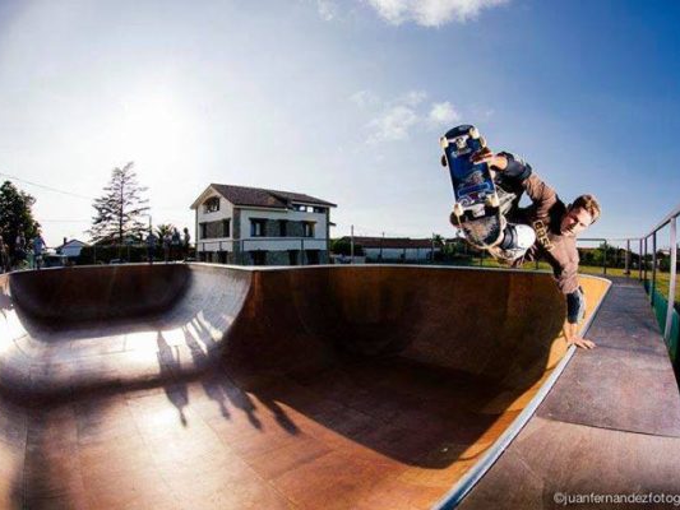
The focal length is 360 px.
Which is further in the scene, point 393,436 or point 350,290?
point 350,290

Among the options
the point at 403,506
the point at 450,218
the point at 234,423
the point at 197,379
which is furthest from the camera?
the point at 197,379

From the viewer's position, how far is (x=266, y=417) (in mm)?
4636

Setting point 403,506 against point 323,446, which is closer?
point 403,506

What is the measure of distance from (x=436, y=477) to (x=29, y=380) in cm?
579

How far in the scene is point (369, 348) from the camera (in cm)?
726

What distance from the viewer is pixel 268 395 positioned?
5296 mm

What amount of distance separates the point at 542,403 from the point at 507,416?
9.36ft

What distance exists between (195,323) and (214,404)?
3.83m

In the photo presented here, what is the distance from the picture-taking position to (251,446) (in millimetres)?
3962

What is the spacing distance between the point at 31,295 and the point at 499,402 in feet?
36.0

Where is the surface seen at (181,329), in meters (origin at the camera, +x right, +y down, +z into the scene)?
(-3.60, 1.70, 8.31)

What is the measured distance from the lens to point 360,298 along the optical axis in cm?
846

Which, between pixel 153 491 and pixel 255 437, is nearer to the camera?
pixel 153 491

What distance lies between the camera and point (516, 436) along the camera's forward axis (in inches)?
60.3

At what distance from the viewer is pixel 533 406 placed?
1.74 meters

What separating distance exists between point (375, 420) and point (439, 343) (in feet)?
8.74

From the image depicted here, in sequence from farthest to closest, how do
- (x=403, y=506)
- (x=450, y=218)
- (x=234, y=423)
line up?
(x=234, y=423) → (x=450, y=218) → (x=403, y=506)

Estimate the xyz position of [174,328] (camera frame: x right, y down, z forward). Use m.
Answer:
(-3.85, 1.71, 8.50)

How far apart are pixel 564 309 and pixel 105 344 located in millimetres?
8357

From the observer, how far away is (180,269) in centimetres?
1247

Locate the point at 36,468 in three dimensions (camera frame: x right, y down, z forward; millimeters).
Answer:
(-2857, 2015, 3478)

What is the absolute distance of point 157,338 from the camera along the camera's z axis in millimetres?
7676
